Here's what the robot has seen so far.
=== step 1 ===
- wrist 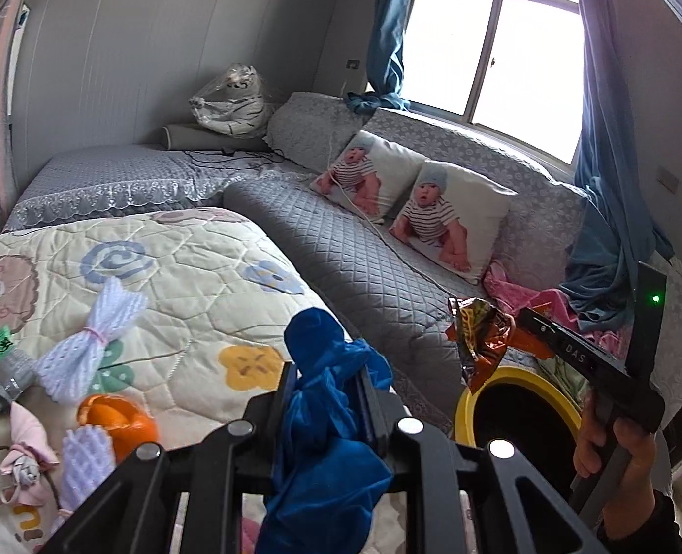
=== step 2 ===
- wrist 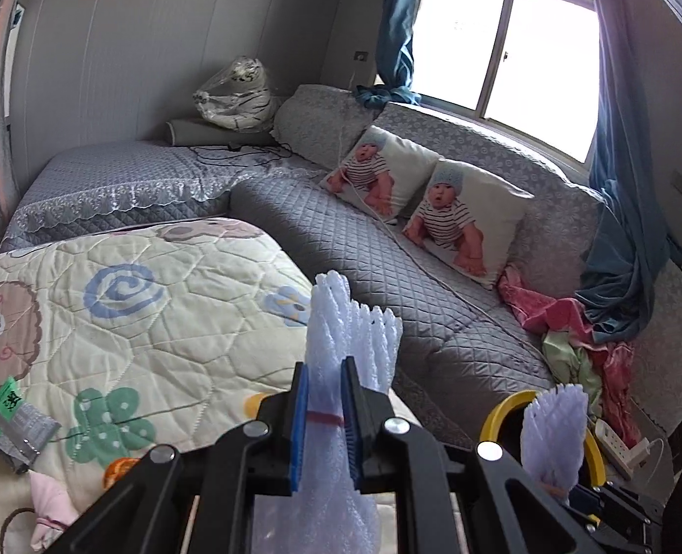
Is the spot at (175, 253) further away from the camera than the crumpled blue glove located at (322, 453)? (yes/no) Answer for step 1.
yes

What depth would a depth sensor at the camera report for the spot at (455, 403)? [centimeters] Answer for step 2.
about 56.8 cm

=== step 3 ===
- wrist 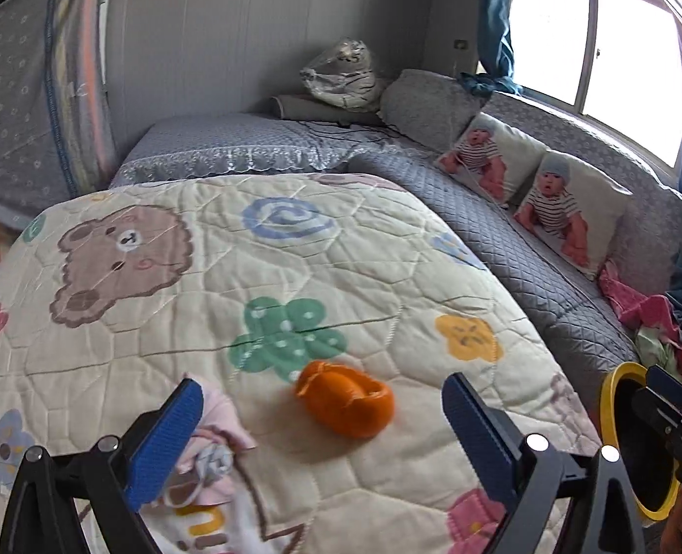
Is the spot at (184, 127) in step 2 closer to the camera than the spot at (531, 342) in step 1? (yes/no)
no

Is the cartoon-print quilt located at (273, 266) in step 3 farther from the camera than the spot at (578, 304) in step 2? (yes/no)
no

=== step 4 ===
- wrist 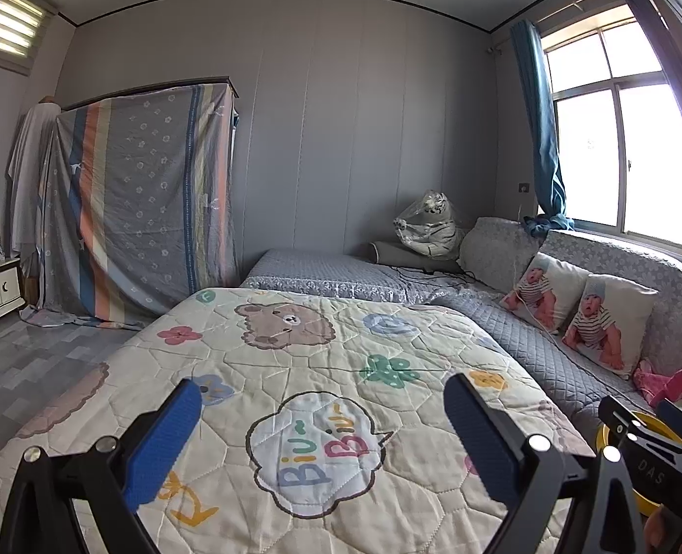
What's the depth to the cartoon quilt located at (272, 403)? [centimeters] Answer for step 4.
about 34.6 cm

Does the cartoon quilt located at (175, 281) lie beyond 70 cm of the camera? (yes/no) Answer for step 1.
no

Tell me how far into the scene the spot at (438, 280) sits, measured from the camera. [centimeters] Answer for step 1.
about 87.1 cm

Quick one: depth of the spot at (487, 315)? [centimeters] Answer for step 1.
about 25.9 cm

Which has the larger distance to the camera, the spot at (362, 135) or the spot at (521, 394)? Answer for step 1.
the spot at (362, 135)

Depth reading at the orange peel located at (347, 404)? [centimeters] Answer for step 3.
about 17.0 cm

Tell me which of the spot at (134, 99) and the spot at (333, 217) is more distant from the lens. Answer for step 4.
the spot at (333, 217)

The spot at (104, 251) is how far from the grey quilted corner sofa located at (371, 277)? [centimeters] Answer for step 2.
about 57.4 cm

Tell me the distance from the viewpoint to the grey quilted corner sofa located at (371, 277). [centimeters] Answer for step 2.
about 73.4 cm

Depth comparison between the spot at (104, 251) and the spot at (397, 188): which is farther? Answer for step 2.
the spot at (397, 188)

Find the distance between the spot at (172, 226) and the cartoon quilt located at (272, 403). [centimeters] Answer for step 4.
about 171.6 cm

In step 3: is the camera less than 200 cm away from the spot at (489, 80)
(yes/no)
yes

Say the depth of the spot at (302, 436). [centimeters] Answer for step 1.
about 8.0 cm

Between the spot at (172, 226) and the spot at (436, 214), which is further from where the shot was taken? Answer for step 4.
the spot at (436, 214)

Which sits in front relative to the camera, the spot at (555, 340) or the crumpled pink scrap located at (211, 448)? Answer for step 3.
the crumpled pink scrap located at (211, 448)

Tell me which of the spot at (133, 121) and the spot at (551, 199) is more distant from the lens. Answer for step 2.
the spot at (133, 121)

